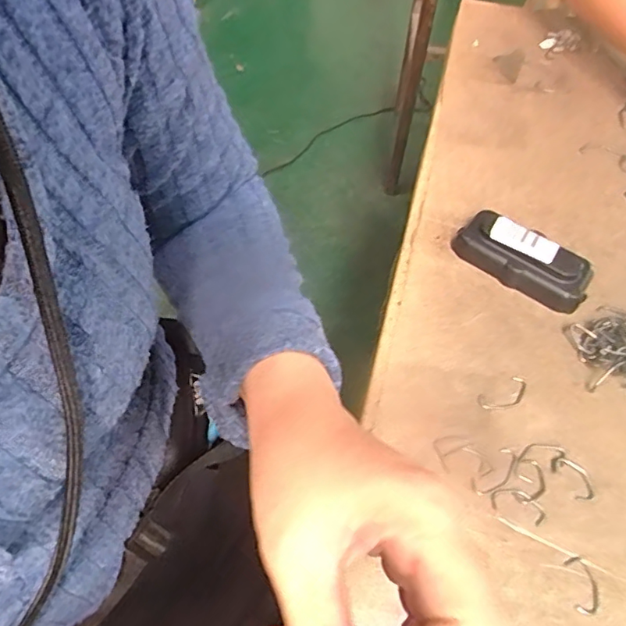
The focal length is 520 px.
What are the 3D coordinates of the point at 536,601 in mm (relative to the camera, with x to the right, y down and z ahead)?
(132, 170, 307)

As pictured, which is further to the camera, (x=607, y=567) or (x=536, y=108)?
(x=536, y=108)

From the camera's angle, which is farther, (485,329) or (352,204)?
(352,204)

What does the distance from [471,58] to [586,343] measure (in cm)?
38.1

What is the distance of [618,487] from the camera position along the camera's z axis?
34.5 cm

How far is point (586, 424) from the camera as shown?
366 millimetres

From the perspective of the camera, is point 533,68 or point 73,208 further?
point 533,68

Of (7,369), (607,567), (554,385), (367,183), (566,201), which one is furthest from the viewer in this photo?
(367,183)

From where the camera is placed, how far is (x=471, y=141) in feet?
1.75

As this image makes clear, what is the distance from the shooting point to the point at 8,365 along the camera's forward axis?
6.17 inches

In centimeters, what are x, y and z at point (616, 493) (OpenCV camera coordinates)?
(20.0, 11.9, 34.4)

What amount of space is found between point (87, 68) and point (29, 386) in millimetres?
104

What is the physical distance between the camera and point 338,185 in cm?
174.9

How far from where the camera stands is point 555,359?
1.295ft

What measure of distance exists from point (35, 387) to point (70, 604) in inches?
6.35

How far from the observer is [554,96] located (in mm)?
573

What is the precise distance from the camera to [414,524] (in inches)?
6.22

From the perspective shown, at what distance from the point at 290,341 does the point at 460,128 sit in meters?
0.41

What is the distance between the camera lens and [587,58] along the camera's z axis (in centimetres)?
61.3

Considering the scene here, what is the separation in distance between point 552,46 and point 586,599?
0.58m

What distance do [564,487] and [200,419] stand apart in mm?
253

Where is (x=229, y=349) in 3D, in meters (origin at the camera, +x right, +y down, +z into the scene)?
(-0.039, 0.017, 0.246)

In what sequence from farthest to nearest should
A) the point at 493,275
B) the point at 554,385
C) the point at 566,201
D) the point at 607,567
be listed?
the point at 566,201 → the point at 493,275 → the point at 554,385 → the point at 607,567
